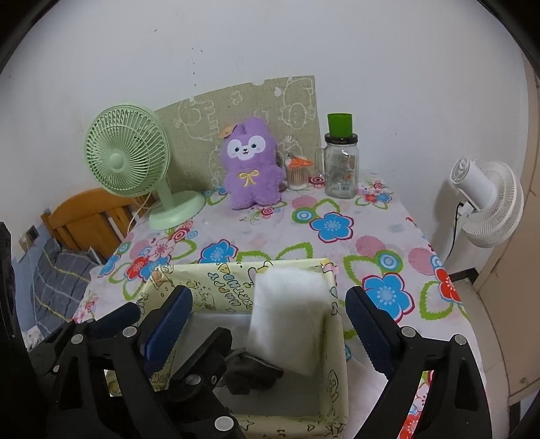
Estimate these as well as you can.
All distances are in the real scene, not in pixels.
pixel (x=306, y=188) / pixel (x=223, y=84) distance: 14.0 inches
which nearer pixel (x=298, y=379) or pixel (x=424, y=106): pixel (x=298, y=379)
distance camera to pixel (x=271, y=250): 14.4 inches
pixel (x=424, y=106) ↔ pixel (x=146, y=151) distance: 29.1 inches
measured depth of pixel (x=146, y=151): 13.4 inches
